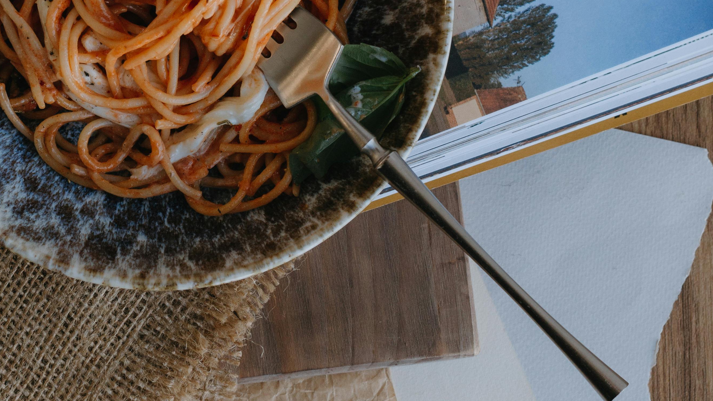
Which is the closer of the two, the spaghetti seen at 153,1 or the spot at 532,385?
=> spaghetti seen at 153,1
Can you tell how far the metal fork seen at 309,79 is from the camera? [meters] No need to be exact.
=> 0.40
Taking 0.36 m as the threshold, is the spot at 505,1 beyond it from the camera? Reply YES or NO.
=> YES
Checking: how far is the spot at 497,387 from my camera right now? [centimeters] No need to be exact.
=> 51
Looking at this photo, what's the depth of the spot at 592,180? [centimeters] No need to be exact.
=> 51
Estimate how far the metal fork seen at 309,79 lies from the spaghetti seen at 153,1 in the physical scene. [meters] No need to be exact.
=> 0.06
